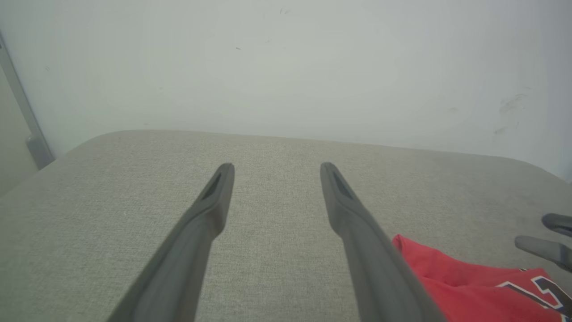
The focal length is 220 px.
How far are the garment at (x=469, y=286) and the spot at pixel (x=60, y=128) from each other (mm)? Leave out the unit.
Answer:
1014
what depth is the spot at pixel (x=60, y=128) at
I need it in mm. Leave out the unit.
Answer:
660
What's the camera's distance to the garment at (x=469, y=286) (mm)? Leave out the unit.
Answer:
190
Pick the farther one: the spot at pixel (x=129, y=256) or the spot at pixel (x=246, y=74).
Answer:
spot at pixel (x=246, y=74)
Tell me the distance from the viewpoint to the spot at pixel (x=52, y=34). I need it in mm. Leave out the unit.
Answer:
529
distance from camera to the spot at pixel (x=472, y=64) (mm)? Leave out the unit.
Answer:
595
